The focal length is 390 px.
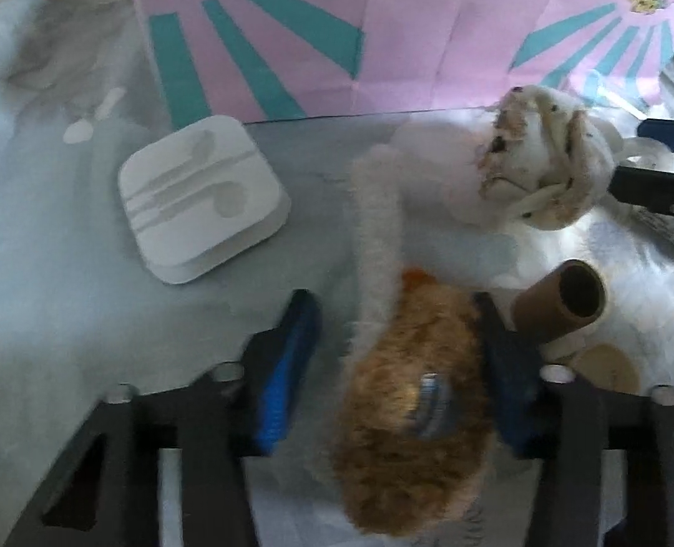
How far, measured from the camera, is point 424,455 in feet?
0.31

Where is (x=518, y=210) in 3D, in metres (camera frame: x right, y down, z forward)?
(0.075, -0.025, 0.146)

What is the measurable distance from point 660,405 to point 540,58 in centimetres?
17.2

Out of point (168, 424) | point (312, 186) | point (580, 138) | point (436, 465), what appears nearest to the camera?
point (168, 424)

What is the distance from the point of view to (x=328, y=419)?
13.4 centimetres

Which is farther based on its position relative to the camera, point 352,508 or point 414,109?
point 414,109

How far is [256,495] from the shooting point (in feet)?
0.41

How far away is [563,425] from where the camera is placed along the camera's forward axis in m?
0.06

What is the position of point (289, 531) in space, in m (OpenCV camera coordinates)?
(-0.021, 0.096, 0.119)

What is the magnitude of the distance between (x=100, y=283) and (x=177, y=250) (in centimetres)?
4.9

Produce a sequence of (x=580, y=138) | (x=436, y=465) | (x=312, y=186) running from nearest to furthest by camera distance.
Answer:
(x=436, y=465), (x=580, y=138), (x=312, y=186)

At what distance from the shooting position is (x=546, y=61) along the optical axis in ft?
0.51

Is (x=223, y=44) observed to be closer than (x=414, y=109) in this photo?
Yes

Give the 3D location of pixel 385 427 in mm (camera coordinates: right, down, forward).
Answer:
(12, 41, 97)

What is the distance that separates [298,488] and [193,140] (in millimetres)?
150

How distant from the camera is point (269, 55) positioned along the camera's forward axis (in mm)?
137

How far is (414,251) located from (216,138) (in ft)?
0.33

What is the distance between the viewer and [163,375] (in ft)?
0.47

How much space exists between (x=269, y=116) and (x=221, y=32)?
0.05 metres

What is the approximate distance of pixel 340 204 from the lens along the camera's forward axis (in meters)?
0.16

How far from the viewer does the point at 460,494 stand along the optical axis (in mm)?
91

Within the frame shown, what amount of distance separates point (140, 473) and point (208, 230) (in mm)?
104

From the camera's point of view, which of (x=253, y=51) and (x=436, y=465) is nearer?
(x=436, y=465)
